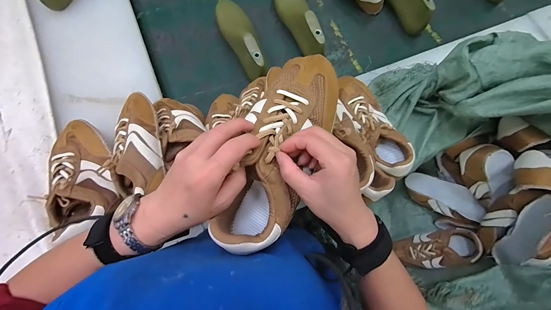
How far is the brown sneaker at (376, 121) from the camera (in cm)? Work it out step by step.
Opposite edges: (338, 80), (408, 172)
Real size across the view ≈ 25.8 cm
Size in pixels = √((408 - 338)² + (172 - 80)²) = 116 px
Focal length ≈ 250 px
Depth = focal length · real size / size in pixels = 250 · 25.8 / 116 = 55.6 cm
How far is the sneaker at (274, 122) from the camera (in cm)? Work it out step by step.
Opposite edges: (319, 54), (229, 252)
Real size across the view ≈ 26.0 cm
Size in pixels = √((319 - 229)² + (252 - 54)²) = 217 px
Depth = focal length · real size / size in pixels = 250 · 26.0 / 217 = 30.0 cm
